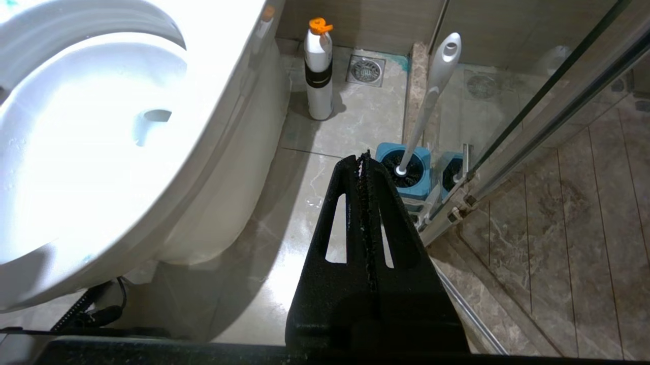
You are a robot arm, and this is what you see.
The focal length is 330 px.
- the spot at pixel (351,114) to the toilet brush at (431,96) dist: 435 mm
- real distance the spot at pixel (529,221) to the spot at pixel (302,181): 502 mm
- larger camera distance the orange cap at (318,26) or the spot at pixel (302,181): the spot at pixel (302,181)
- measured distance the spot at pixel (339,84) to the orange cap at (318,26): 289 mm
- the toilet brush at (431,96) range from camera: 412 mm
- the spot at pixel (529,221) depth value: 692 mm
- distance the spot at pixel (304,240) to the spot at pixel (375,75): 488 mm
